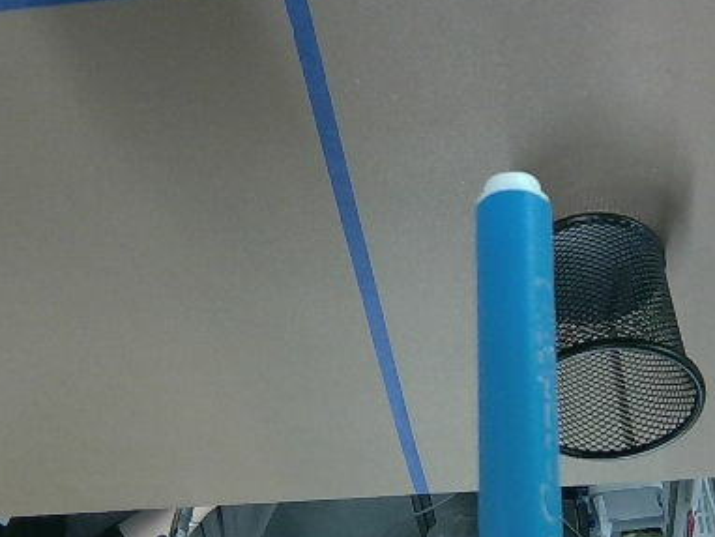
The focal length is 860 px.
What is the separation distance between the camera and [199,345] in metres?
0.55

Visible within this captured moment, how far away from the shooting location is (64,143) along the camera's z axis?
448 mm

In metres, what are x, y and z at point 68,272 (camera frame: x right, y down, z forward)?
(-0.163, 0.003, 0.510)

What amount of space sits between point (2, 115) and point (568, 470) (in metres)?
0.42

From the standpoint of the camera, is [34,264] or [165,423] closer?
[34,264]

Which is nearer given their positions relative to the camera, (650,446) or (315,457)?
(650,446)

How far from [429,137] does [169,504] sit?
0.39 meters

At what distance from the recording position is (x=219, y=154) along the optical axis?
0.44 m

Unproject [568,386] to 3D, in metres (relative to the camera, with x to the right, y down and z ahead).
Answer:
(0.117, 0.066, 0.469)

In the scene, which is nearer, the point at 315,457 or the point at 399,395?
the point at 399,395

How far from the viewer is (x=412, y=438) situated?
23.49 inches

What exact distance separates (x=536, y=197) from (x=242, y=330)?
0.40m

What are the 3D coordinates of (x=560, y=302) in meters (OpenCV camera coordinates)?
(0.100, 0.017, 0.420)

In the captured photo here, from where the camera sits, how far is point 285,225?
18.66 inches

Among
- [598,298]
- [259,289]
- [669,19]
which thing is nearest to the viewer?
[669,19]

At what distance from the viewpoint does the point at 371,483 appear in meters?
0.64

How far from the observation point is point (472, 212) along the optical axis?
45.6 cm

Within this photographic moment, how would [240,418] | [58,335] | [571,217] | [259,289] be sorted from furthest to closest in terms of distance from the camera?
[240,418]
[58,335]
[259,289]
[571,217]

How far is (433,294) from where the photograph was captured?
0.50m

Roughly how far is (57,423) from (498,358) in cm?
52.8

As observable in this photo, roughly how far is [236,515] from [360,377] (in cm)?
72.3

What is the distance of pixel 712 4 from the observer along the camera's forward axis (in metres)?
0.36

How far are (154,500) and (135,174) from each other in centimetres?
31.4
